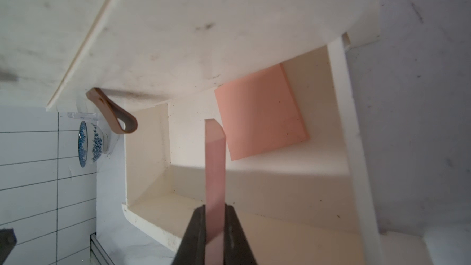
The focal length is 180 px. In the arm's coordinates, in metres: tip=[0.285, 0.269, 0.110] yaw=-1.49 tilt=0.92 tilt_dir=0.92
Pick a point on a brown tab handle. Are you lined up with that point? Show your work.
Brown tab handle: at (113, 113)
Spot straight below the gripper: (287, 182)
Error right in the picture ≈ -0.052 m
Error up in the picture ≈ 0.052 m
Picture right, in the arm's axes = (cos(yaw), sin(yaw)) = (cos(-1.49), sin(-1.49)) = (0.081, -0.997)
Picture up, in the arm's axes = (-sin(yaw), cos(yaw)) = (0.997, 0.081)
Move = error right × picture right + error up × picture up = -0.052 × (0.081, -0.997) + 0.052 × (0.997, 0.081) = (0.048, 0.056) m
Target = tip + move = (0.285, 0.269) + (0.048, 0.056) = (0.333, 0.325) m
Distance to move = √(0.048² + 0.056²) = 0.074 m
Lined up (within 0.02 m)? 0.074 ≥ 0.02, so no
